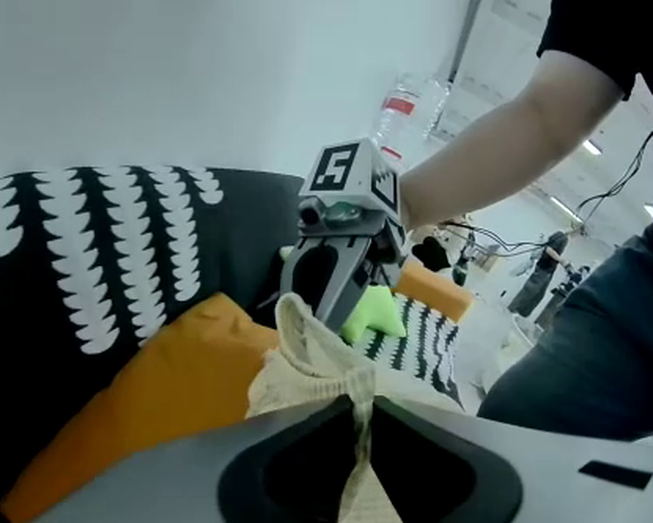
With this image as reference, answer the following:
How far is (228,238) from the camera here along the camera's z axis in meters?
0.39

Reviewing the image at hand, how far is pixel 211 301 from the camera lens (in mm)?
345

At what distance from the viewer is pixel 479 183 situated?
25.2 centimetres

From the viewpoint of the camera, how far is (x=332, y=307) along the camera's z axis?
19.6 cm

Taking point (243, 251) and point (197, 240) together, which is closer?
point (197, 240)

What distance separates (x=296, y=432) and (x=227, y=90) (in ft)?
1.45

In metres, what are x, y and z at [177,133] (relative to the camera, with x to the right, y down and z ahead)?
(-0.212, -0.180, 0.293)

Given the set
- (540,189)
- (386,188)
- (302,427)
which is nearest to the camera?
(302,427)

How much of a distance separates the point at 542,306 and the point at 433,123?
4.26 metres

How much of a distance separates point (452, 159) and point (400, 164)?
887 millimetres

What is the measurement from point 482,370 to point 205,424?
171.3cm

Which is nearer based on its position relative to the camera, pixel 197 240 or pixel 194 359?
pixel 194 359

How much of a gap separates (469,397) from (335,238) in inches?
53.14

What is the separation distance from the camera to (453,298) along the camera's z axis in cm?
73.4

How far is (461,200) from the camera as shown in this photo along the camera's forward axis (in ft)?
0.88

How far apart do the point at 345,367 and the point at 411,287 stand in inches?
27.80

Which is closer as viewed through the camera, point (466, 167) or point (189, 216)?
point (466, 167)

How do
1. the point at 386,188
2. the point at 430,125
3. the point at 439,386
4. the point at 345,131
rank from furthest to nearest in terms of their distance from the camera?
1. the point at 430,125
2. the point at 345,131
3. the point at 439,386
4. the point at 386,188

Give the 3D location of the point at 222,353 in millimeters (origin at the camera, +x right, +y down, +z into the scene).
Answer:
(-122, 104, 256)

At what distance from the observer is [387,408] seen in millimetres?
87

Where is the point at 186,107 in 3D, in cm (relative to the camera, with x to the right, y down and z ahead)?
(-19.8, -21.3, 28.4)

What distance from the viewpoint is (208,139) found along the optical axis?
0.35 m

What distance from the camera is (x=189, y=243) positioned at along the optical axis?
0.30 meters
